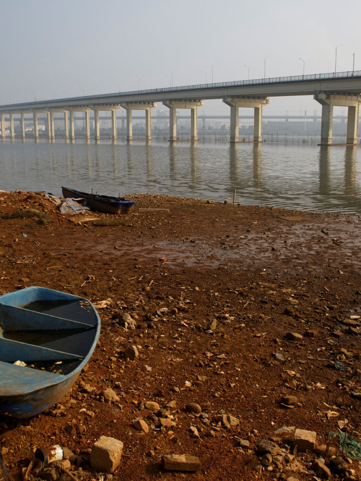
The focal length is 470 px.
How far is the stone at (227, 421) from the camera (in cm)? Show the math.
Edge pixels: (216, 415), (237, 425)
Real size ≈ 29.5 cm
Apparent size = √((237 − 216)² + (425 − 415)²) = 23 px
Depth = focal length × real size / apparent size = 470 × 29.5 / 23 = 602.8 cm
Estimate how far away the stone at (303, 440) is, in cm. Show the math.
Edge pixels: (292, 440), (315, 439)
Real size ≈ 26.3 cm
Apparent size = √((315 − 292)² + (440 − 439)²) = 23 px
Depth = focal length × real size / apparent size = 470 × 26.3 / 23 = 537.4 cm
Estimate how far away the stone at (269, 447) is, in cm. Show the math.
Edge pixels: (255, 445), (280, 448)
Real size ≈ 28.2 cm
Apparent size = √((280 − 255)² + (448 − 445)²) = 25 px
Depth = focal length × real size / apparent size = 470 × 28.2 / 25 = 530.2 cm
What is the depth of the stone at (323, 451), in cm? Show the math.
Edge pixels: (314, 447), (335, 454)
Real size ≈ 24.5 cm
Apparent size = √((335 − 314)² + (454 − 447)²) = 22 px
Depth = focal length × real size / apparent size = 470 × 24.5 / 22 = 523.4 cm
